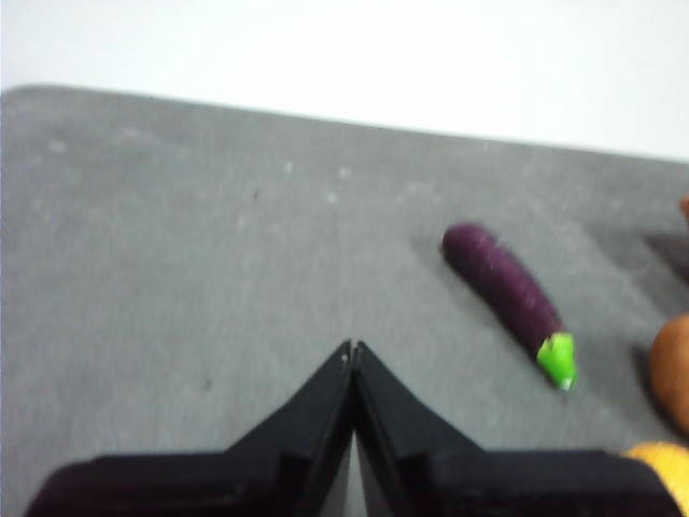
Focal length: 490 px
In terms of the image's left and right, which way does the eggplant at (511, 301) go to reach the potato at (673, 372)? right
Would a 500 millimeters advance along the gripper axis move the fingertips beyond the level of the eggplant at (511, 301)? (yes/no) yes
